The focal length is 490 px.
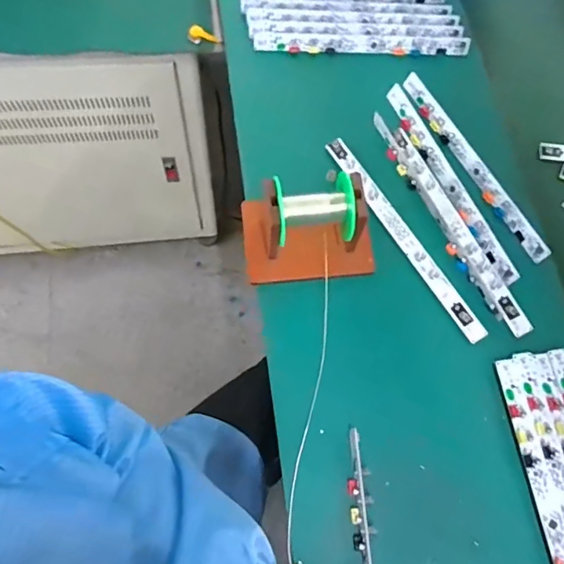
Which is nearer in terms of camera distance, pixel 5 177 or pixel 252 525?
pixel 252 525

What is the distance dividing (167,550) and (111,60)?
667 millimetres

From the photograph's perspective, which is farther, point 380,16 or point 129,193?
point 129,193

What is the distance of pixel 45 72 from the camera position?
2.458 feet

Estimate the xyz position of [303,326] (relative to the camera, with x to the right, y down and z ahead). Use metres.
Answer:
(0.022, 0.047, 0.500)

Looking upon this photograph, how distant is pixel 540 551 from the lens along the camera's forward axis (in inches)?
16.96

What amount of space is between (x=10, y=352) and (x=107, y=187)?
0.500 m

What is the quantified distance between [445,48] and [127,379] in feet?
3.422

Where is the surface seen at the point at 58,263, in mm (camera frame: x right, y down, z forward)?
(-549, -43, 1223)

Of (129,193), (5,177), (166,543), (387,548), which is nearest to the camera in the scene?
(166,543)

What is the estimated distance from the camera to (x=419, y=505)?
0.452 m

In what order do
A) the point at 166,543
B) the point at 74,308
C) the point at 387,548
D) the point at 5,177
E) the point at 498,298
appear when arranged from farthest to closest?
the point at 74,308
the point at 5,177
the point at 498,298
the point at 387,548
the point at 166,543

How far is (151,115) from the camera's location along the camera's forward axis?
86.1 cm

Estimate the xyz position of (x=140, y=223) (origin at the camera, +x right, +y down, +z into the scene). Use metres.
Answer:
(-0.327, -0.133, 1.151)

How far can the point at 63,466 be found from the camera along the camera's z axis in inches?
12.96

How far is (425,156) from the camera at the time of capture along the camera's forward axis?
0.603 metres

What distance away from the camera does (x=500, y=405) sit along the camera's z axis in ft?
1.588

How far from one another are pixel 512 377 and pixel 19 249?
43.50 inches

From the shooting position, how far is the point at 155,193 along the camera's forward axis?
106.9 cm

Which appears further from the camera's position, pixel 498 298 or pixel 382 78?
pixel 382 78

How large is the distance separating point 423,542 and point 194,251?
0.997m

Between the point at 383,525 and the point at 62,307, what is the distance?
103.0 cm

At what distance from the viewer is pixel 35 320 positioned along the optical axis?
3.989 ft
